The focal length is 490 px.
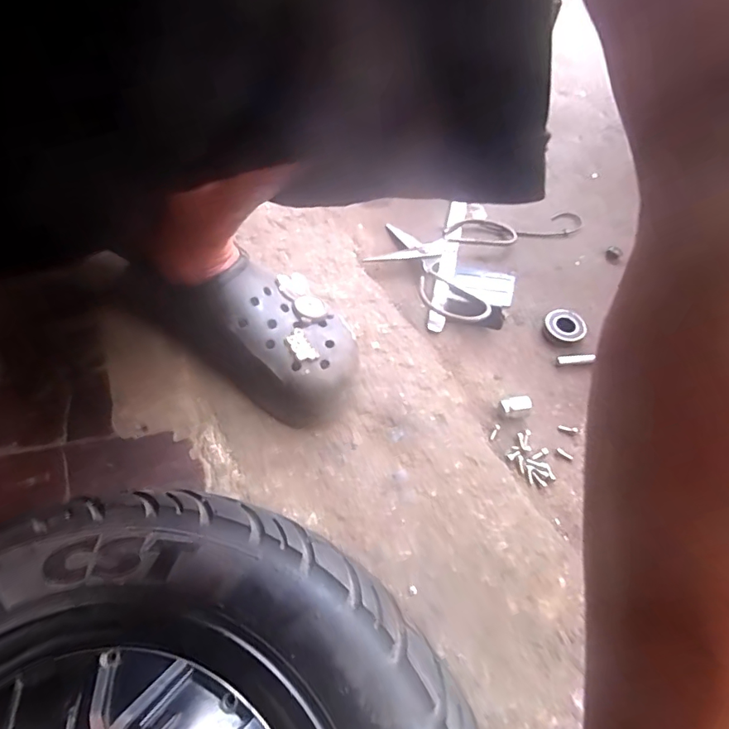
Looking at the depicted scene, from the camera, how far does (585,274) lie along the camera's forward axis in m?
0.604

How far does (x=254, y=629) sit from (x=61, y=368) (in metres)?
0.303

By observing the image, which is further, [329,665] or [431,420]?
[431,420]

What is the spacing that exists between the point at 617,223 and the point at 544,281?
0.181 m

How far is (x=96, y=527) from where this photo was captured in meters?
0.273

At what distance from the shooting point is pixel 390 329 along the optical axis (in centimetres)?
50.2

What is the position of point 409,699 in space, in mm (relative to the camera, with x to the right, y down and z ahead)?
(21, 160, 234)

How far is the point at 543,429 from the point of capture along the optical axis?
18.93 inches

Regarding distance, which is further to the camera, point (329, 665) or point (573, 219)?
point (573, 219)

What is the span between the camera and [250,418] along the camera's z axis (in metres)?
0.413

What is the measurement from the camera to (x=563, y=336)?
0.535 metres

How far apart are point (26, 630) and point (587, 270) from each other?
626 millimetres

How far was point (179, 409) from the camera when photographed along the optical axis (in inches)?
16.07

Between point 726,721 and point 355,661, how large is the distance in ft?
0.613

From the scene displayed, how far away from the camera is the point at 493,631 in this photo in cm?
34.8

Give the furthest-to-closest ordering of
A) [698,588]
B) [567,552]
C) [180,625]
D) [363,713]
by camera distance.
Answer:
1. [567,552]
2. [180,625]
3. [363,713]
4. [698,588]

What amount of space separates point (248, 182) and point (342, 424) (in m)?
0.220

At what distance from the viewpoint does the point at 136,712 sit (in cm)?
22.5

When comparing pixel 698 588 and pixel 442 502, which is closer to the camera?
pixel 698 588

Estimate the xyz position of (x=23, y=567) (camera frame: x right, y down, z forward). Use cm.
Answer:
(-18.8, 11.2, 26.0)

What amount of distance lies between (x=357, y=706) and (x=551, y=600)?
7.62 inches

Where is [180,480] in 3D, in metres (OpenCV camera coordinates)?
(-0.143, 0.090, 0.375)

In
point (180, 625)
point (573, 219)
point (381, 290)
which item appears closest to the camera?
point (180, 625)
